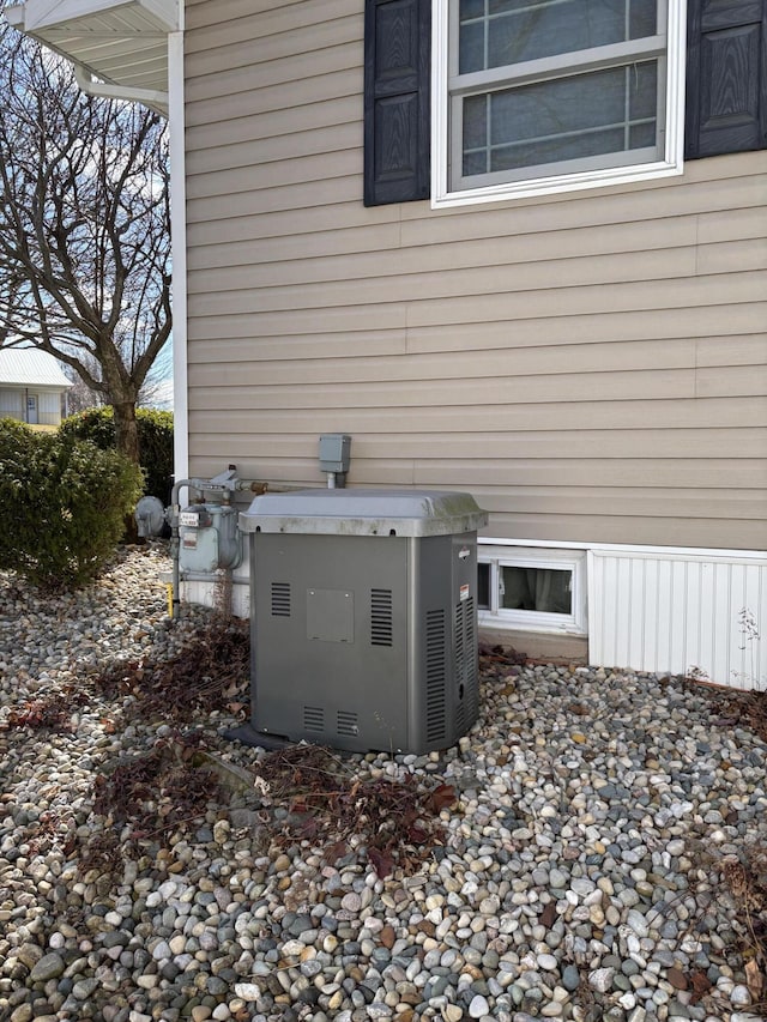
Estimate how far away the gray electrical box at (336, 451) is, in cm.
423.4
